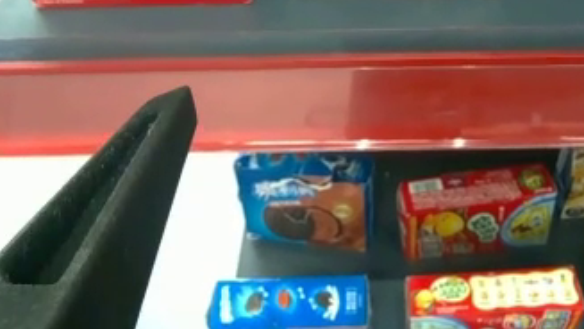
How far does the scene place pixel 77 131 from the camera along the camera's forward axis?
25.5 cm

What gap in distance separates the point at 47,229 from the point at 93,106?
0.533 ft

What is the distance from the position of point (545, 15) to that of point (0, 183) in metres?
1.504

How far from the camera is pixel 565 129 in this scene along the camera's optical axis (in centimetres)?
22.0

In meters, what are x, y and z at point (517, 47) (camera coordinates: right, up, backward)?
(0.087, 0.045, -0.214)

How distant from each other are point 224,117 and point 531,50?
12.4 centimetres

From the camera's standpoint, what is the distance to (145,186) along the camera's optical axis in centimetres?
10.9

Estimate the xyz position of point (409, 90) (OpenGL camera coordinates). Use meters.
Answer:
(0.046, 0.029, -0.222)

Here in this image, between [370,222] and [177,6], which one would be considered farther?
[370,222]

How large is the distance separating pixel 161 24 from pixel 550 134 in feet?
0.540

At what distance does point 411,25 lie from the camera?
221 mm

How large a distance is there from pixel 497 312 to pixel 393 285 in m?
0.120

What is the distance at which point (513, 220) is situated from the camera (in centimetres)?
54.3

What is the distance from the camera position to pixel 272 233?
24.22 inches

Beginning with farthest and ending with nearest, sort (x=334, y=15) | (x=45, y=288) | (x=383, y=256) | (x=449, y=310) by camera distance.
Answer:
(x=383, y=256) > (x=449, y=310) > (x=334, y=15) > (x=45, y=288)

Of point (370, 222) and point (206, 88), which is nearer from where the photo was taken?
point (206, 88)

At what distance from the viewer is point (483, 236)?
56.2cm

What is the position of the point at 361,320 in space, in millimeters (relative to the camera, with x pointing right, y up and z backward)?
(59, -129, -481)

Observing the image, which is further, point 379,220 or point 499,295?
point 379,220

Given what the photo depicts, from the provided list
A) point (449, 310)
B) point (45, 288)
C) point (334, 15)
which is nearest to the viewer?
point (45, 288)

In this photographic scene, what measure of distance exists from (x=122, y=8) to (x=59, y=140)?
6.1 centimetres

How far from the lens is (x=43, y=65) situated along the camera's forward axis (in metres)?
0.242

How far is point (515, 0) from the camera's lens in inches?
8.76
